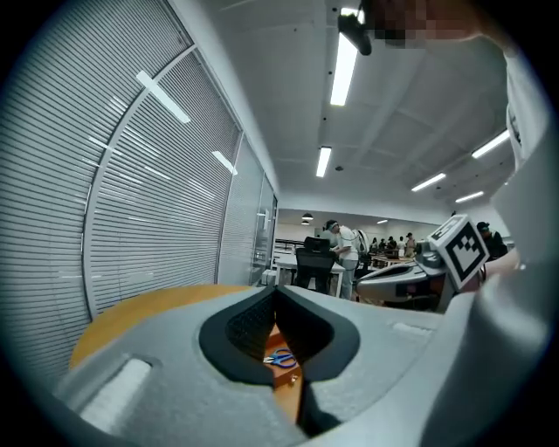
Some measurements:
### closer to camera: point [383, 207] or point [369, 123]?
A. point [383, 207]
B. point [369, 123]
B. point [369, 123]

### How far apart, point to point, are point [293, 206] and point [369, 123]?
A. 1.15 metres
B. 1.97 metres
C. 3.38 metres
C. 3.38 metres

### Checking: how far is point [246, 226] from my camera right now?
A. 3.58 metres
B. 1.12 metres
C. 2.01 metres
C. 2.01 metres

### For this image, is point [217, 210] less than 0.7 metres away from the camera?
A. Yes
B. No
B. No

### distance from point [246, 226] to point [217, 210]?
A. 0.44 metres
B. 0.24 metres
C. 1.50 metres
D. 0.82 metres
D. 0.82 metres

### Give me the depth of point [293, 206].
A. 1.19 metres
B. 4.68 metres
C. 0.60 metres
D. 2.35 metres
B. 4.68 metres

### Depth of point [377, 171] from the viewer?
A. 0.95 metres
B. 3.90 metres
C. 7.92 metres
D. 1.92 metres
B. 3.90 metres

